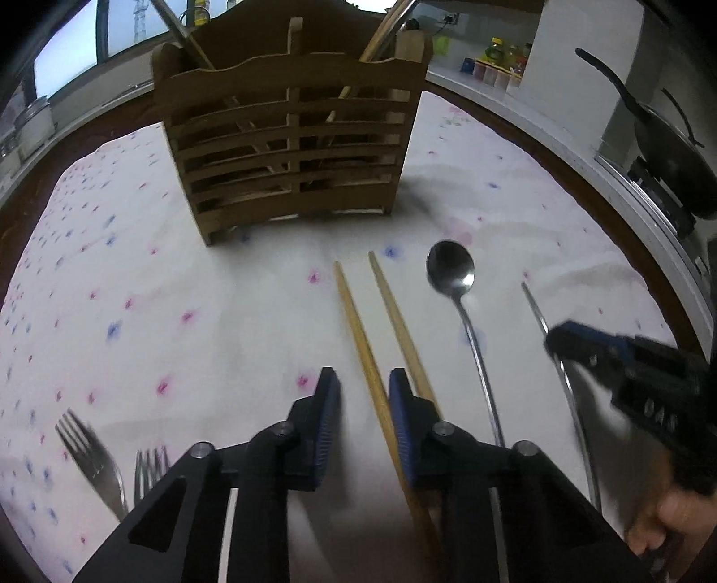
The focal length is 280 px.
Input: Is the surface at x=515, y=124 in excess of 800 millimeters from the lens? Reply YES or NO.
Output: NO
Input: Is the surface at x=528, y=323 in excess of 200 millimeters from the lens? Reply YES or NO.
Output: NO
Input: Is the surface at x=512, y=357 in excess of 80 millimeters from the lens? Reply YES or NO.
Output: YES
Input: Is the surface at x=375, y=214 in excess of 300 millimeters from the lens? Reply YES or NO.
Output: NO
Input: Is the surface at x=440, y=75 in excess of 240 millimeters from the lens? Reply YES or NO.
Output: YES
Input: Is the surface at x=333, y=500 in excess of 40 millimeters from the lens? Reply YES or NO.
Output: YES
